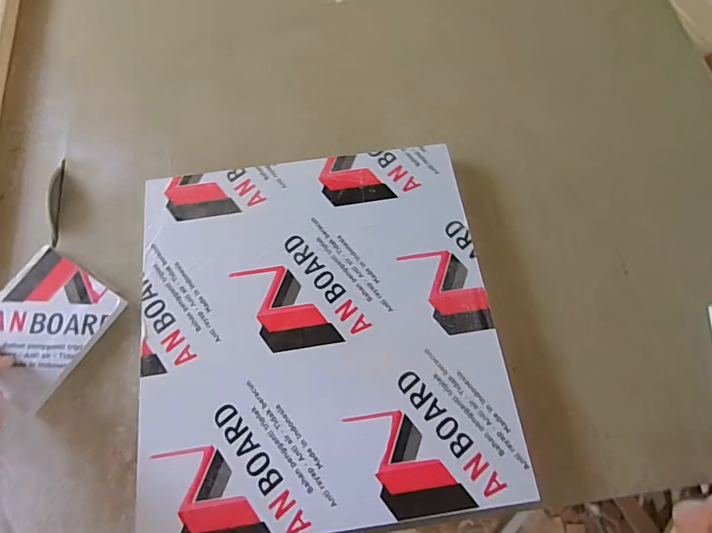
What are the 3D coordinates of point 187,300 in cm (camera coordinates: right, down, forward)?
(-23.3, 4.7, 59.0)

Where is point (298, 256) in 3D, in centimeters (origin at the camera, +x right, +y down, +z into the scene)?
(-8.3, -1.4, 61.7)

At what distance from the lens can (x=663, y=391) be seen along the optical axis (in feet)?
1.950

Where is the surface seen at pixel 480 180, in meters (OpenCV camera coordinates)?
(0.198, -0.138, 0.706)

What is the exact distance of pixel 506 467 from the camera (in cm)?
53.1

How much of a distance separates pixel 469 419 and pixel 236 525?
0.301m

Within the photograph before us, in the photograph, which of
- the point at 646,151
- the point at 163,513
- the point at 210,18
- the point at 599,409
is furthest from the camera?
the point at 210,18

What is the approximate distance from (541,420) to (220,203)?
534 millimetres

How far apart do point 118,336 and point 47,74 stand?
0.507m

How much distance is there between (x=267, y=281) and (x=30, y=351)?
33.3 centimetres

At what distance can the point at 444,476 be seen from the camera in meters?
0.525

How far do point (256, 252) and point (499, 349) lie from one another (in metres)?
0.353

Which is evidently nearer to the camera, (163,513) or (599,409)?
(163,513)

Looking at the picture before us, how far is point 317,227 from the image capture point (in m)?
0.631

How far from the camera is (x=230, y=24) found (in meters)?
0.790

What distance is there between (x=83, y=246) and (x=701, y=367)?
0.894 m

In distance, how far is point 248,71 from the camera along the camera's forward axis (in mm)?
772

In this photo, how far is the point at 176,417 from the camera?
539 millimetres

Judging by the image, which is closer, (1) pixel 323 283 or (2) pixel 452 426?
(2) pixel 452 426

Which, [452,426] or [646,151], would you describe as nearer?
[452,426]

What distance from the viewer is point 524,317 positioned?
2.022 ft

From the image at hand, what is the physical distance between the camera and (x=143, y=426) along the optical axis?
1.749 feet

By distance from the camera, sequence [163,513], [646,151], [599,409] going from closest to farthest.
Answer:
[163,513], [599,409], [646,151]
